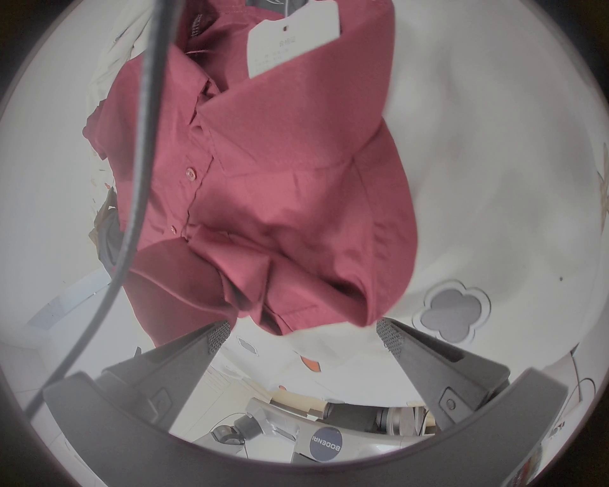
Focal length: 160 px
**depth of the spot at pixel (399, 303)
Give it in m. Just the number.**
0.083

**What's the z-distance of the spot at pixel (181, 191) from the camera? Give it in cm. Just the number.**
13.2

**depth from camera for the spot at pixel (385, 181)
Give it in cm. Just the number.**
6.2

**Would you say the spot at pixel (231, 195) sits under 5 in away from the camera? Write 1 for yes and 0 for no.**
1

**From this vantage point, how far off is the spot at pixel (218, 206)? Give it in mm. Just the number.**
115

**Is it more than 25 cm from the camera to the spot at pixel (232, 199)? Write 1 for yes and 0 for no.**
0

